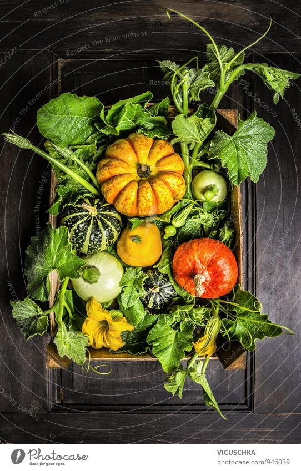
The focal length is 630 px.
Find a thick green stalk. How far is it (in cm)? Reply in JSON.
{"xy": [186, 168], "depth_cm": 108.4}
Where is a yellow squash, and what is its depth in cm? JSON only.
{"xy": [141, 176], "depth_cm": 104.3}
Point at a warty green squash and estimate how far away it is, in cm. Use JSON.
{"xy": [91, 224], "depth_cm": 105.9}
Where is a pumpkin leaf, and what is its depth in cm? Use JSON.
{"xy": [50, 261], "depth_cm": 104.0}
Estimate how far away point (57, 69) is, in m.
1.165
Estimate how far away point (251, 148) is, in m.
1.042
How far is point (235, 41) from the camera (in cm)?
116.9
